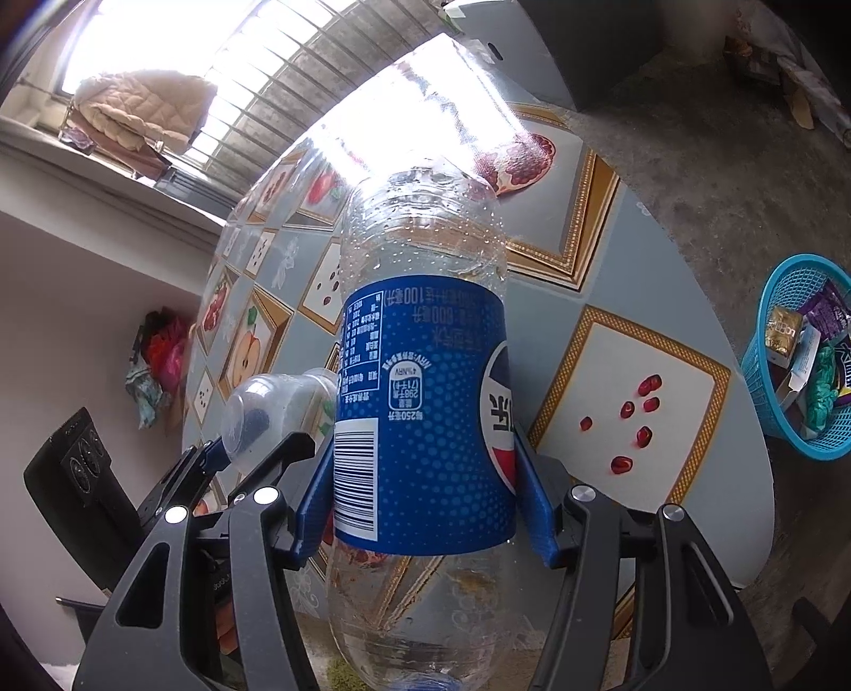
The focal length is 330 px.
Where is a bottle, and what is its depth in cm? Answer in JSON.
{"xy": [420, 579], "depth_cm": 12.7}
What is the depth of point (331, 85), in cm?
153.6
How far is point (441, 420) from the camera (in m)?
0.084
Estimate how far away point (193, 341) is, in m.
0.469
